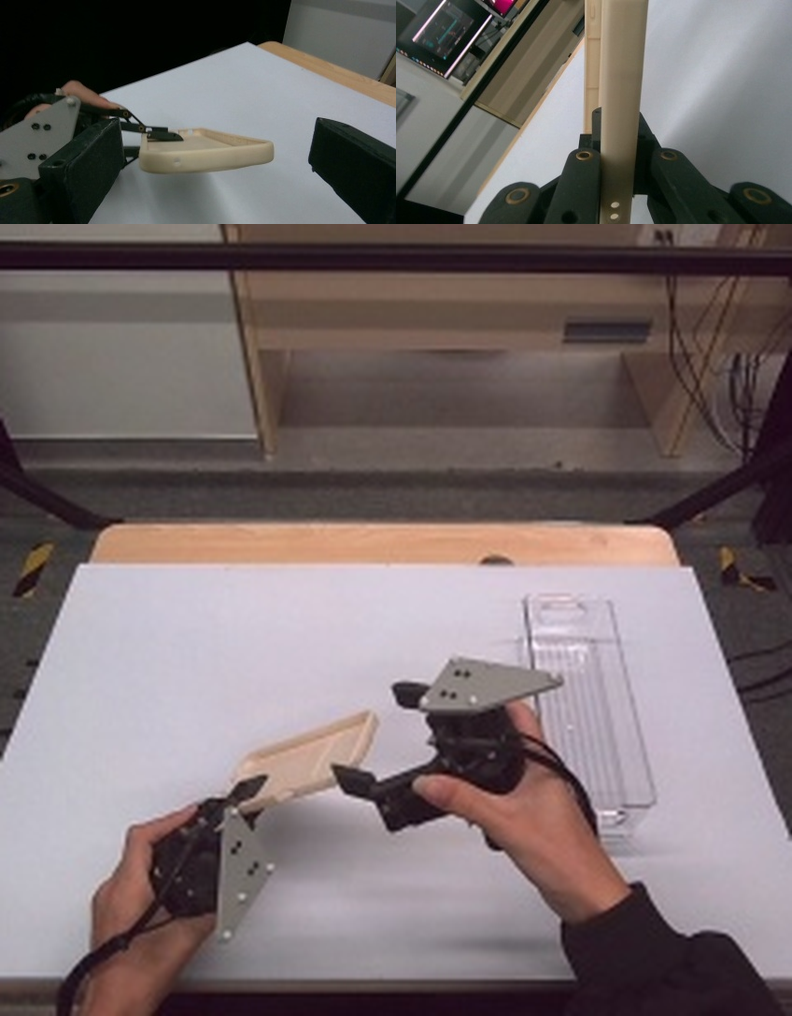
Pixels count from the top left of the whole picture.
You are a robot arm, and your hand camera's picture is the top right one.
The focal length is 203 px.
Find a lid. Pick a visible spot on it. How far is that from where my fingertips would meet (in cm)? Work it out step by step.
Where the fingertips would meet: at (611, 125), depth: about 11.4 cm
Lid: at (622, 93), depth: about 6.6 cm
Ahead = object depth - fingertip depth = 6.6 - 11.4 = -4.8 cm
Right of the fingertips: about 0.0 cm
Down from the fingertips: about -1.3 cm
Total distance = sqrt(ahead^2 + right^2 + down^2) = sqrt((-4.8)^2 + 0.0^2 + (-1.3)^2) = 5.0 cm
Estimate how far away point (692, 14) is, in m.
0.236
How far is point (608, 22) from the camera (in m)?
0.061
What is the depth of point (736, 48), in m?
0.168
